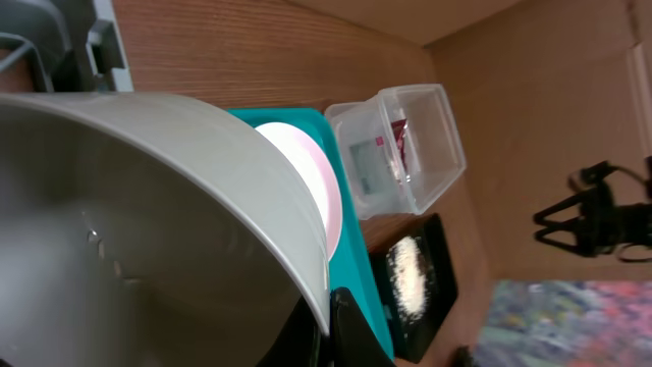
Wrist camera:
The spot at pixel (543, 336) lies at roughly 1063 mm from the camera.
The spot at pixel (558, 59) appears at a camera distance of 858 mm.
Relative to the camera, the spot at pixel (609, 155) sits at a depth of 853 mm.
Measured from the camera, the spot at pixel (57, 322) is 104 mm away.
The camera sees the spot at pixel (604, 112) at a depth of 836 mm.
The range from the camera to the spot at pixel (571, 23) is 827 mm.
